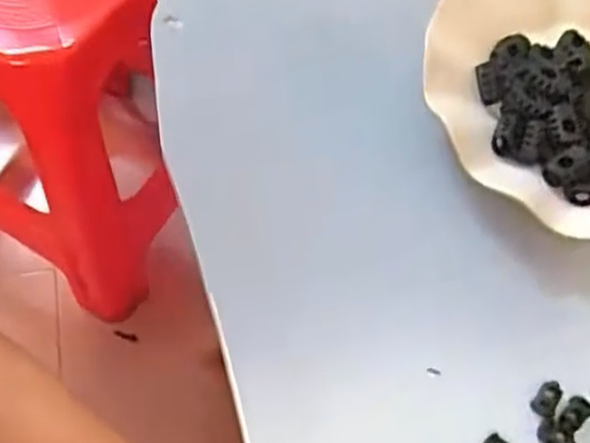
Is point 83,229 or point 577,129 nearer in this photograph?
point 577,129

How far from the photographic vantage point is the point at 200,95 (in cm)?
53.2

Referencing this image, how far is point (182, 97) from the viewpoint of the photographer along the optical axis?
537 mm

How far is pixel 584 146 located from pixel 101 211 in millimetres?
766

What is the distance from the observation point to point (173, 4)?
1.462 ft

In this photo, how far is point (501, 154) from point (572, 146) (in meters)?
0.033

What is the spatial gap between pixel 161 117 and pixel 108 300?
59.0 centimetres

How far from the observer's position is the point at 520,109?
13.95 inches

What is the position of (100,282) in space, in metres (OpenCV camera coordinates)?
(-0.292, 0.092, 1.070)

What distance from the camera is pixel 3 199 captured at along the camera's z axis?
1.010m

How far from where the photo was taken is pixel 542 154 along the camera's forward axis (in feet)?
1.151

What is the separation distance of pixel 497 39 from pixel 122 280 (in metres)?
0.795

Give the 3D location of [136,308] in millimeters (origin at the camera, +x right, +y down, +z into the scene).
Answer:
(-240, 132, 1079)

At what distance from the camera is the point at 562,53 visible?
391 mm

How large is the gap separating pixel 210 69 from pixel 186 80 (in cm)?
2.1

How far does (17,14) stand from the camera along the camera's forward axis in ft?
2.519

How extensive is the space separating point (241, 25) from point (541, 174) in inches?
8.58

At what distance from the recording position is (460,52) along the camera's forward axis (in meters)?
0.376

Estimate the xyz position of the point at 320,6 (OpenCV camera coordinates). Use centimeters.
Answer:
(1.5, -13.4, 45.6)
